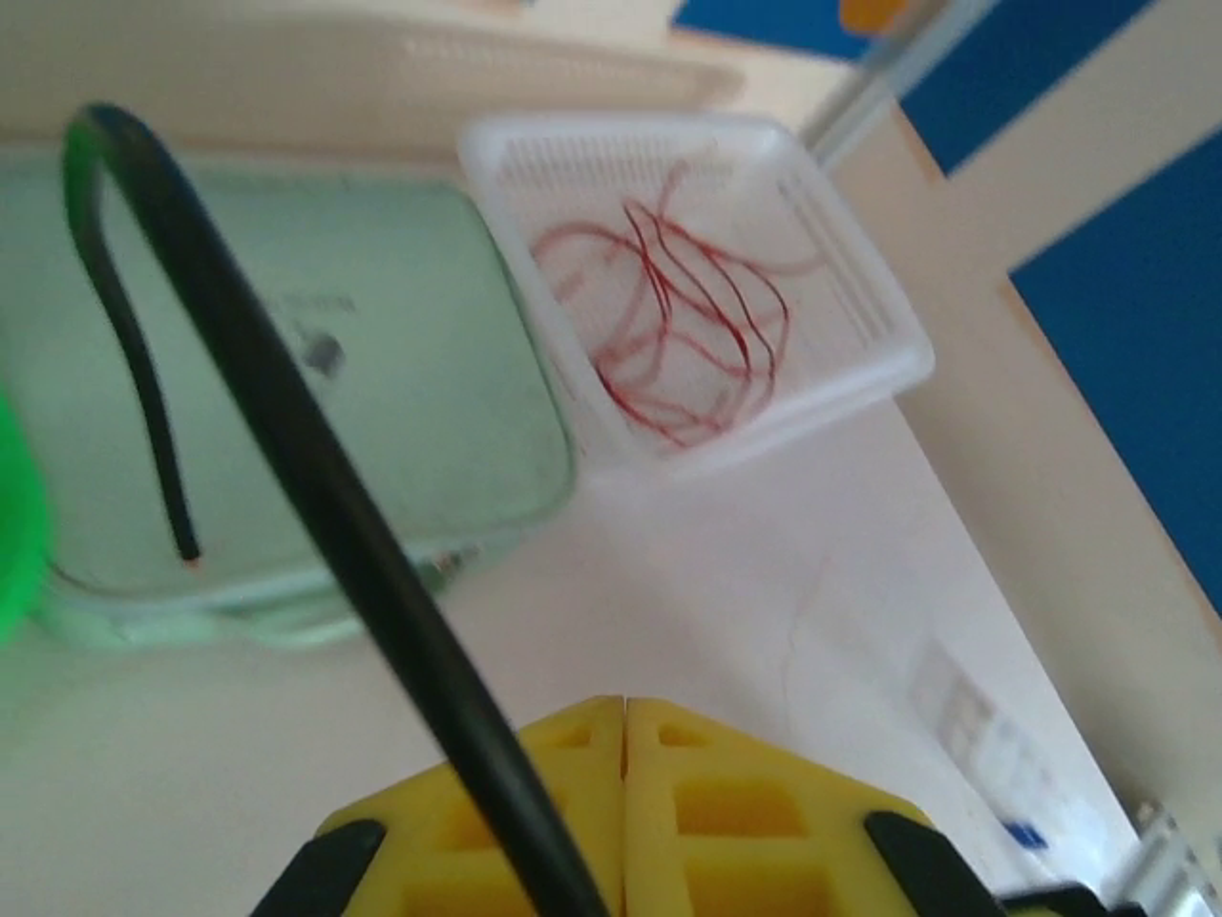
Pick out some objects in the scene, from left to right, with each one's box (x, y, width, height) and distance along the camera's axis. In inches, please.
bright green round object: [0, 399, 50, 243]; 10.7 in
light green plastic container: [0, 151, 575, 497]; 15.8 in
white plastic basket: [460, 115, 474, 355]; 26.6 in
red wire: [533, 160, 292, 289]; 25.4 in

